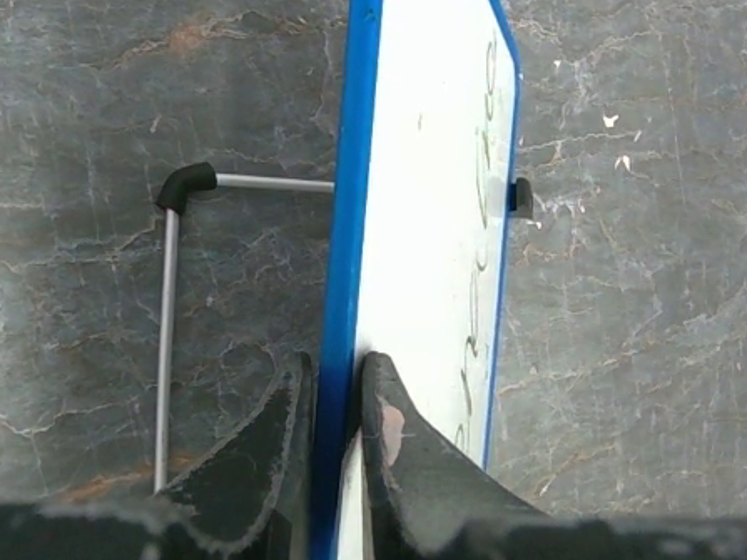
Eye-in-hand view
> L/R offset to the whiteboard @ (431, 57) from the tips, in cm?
2.3 right
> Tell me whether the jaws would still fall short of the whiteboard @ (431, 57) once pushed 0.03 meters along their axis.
Yes.
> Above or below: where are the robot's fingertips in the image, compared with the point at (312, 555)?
Above.
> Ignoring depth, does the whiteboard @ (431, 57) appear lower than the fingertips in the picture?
No.
